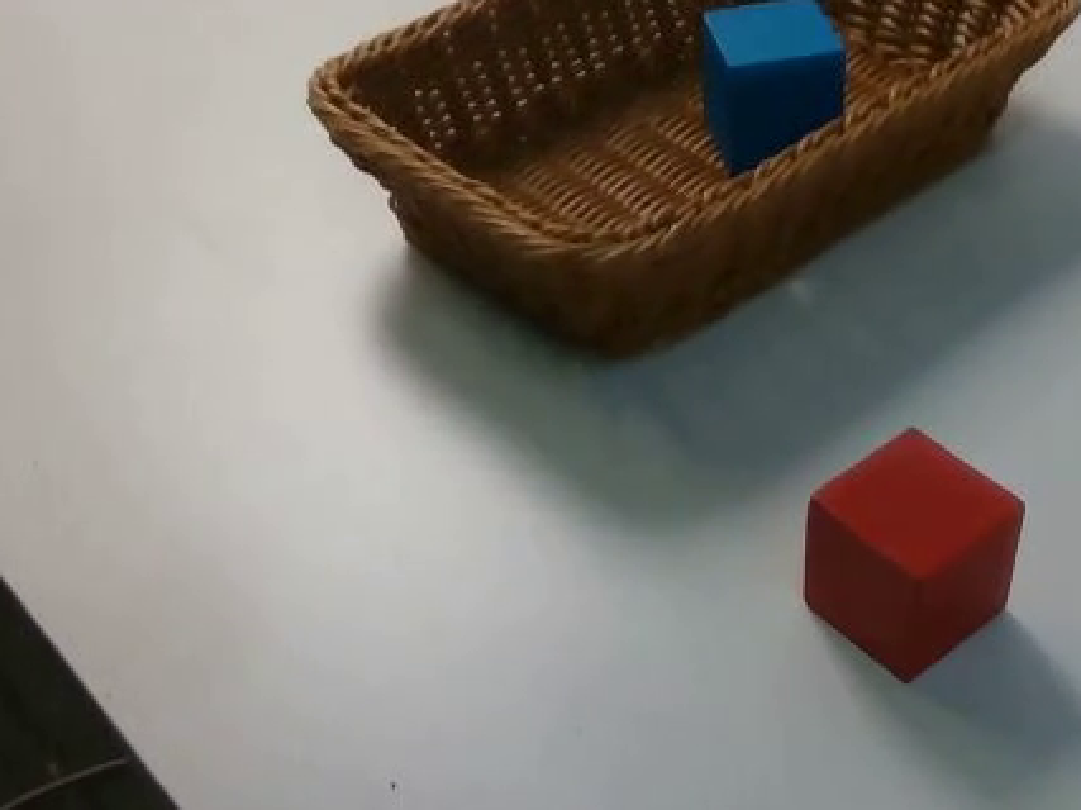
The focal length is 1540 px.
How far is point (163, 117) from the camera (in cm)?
74.0
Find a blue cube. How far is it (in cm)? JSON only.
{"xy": [775, 56], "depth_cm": 63.5}
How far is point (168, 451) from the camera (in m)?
0.583
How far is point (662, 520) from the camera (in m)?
0.552
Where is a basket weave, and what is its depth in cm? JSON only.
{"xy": [527, 120], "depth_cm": 69.7}
